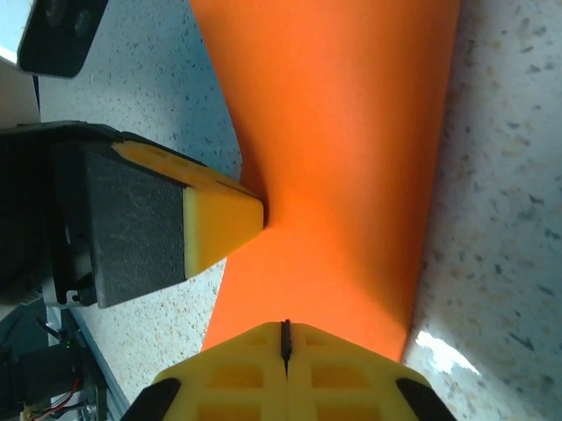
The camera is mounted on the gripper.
Can you measure the paper at [351, 132] to point [522, 80]?
(a) 2.2 cm (b) 4.5 cm
Answer:
(b) 4.5 cm
What's the distance from my viewpoint to point [547, 122]?
(a) 28.3 cm (b) 7.5 cm (c) 3.9 cm (d) 14.5 cm
Answer:
(b) 7.5 cm
Could you estimate how far the paper at [351, 132] is from the camera?
(a) 10.8 cm (b) 6.6 cm
Answer:
(a) 10.8 cm
